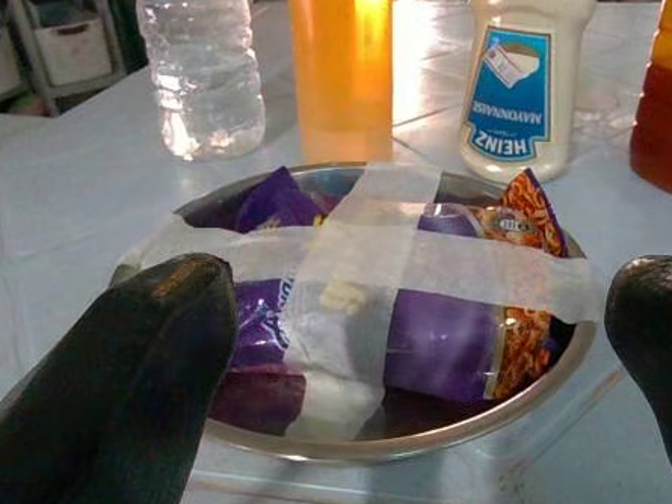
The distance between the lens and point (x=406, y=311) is 19 centimetres.
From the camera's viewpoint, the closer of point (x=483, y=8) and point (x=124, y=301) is point (x=124, y=301).
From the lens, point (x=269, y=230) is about 23 centimetres away.
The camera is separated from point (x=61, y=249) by 31 centimetres.
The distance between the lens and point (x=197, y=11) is 34 centimetres.
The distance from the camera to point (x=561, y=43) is 28 centimetres.
